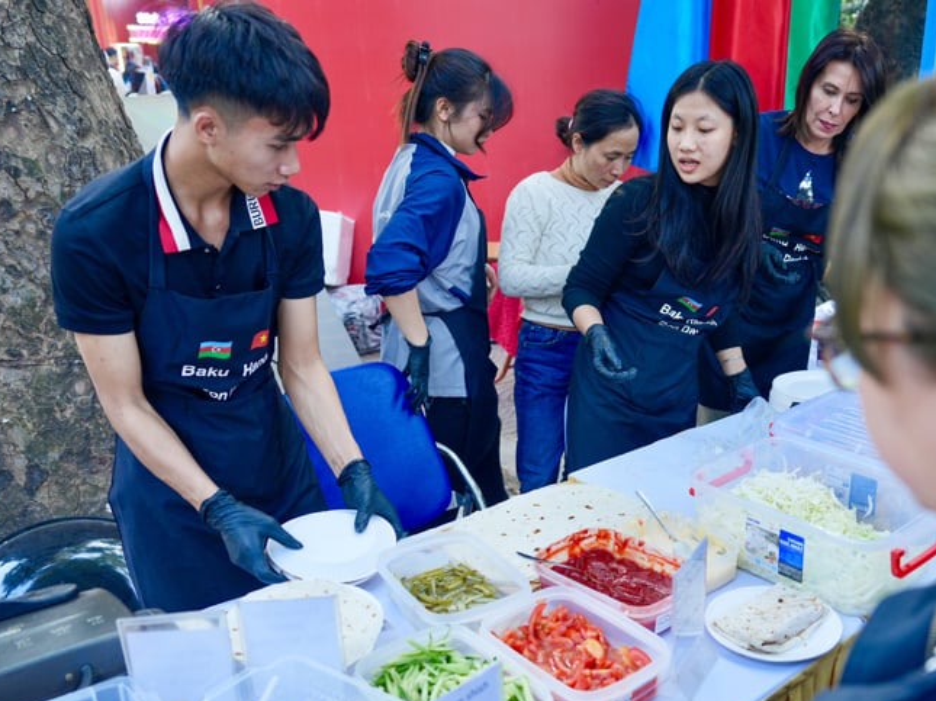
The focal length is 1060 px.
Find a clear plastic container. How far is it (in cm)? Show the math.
Location: (817, 544)
Endpoints: (692, 481), (930, 559)
Apparent span = √((930 − 692)² + (559 − 481)²) = 250 px
Actual span ≈ 33.2 cm
Depth = focal length × actual span / apparent span = 1060 × 33.2 / 250 = 140.8 cm
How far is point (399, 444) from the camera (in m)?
1.809
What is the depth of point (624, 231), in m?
1.924
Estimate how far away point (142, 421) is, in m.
1.415
